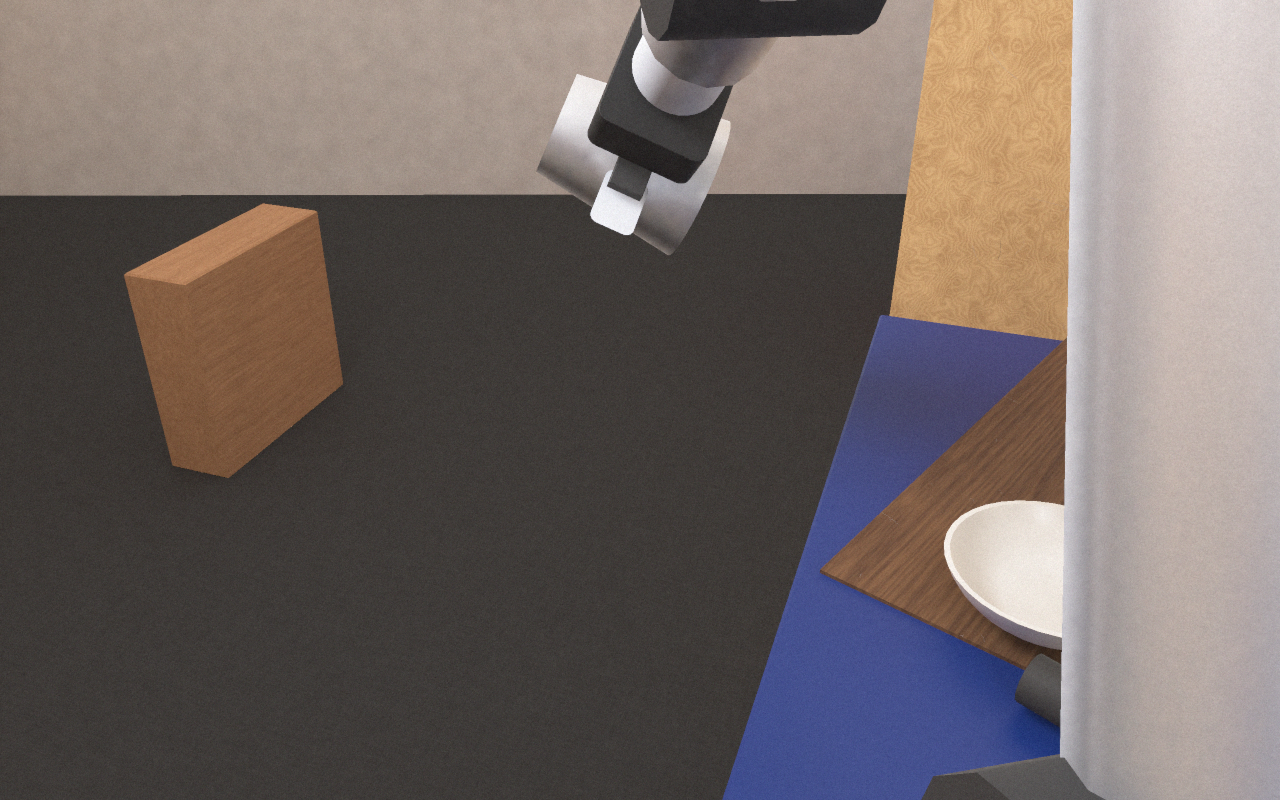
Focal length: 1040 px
In three-dimensional space, how far apart are the spot at 1243,654 and the spot at 399,506, in feet?
6.9 feet.
Which one is farther, camera-wise: the spot at 1176,469 or the spot at 399,506?
The spot at 399,506.
The spot at 1243,654 is how far from the camera, in feet?
0.4 feet.
From the camera's point of view, how much farther is the spot at 741,86 than the spot at 186,498, in feet?
5.0 feet.
depth check: the spot at 16,499 vs the spot at 1248,666, which is farther
The spot at 16,499.
Quick check: how far is the spot at 1176,469 from the spot at 741,86, in feet?
12.3 feet.
